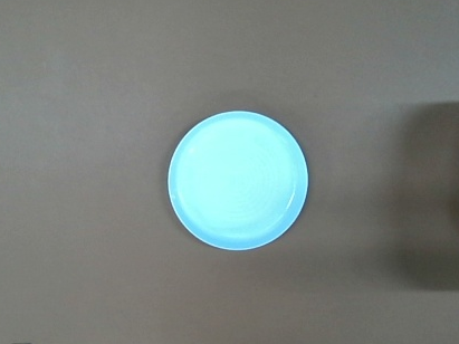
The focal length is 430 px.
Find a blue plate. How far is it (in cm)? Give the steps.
Position in the image: (237, 180)
Opposite edges: (169, 180), (307, 180)
Size in the image = 307 − 169 = 138 px
Actual size ≈ 18.5 cm
Distance from the camera = focal length × actual size ÷ size in the image = 430 × 18.5 ÷ 138 = 57.6 cm
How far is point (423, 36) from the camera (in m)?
0.561
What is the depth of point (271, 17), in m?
0.568
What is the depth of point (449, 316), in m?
0.606
